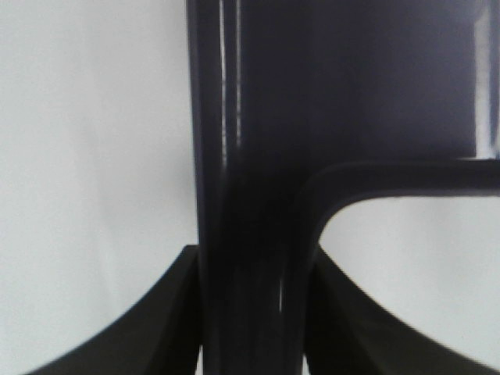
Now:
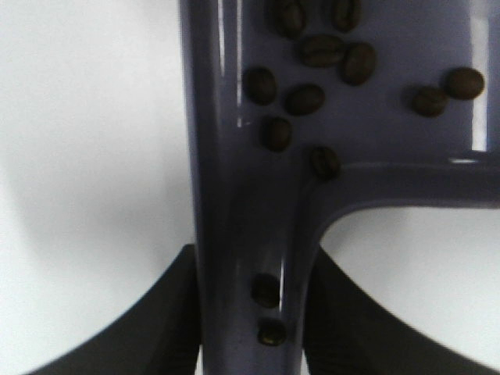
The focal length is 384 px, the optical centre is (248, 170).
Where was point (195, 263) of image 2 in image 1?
on the gripper
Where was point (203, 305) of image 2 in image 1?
on the gripper
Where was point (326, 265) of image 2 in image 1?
on the gripper
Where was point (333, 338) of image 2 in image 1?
on the gripper
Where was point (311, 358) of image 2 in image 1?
on the gripper
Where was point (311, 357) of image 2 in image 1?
on the gripper
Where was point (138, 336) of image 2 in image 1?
on the gripper
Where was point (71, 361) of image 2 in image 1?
on the gripper
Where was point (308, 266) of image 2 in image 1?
on the gripper
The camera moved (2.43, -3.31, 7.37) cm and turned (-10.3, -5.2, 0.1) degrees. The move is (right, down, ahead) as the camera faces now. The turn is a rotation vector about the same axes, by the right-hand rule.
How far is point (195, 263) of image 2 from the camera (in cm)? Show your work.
Same point in image 1: it moves with the camera, so can't triangulate
Depth by eye ≈ 10.3 cm
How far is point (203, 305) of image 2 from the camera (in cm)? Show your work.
Same point in image 1: it moves with the camera, so can't triangulate
Depth by eye ≈ 11.5 cm
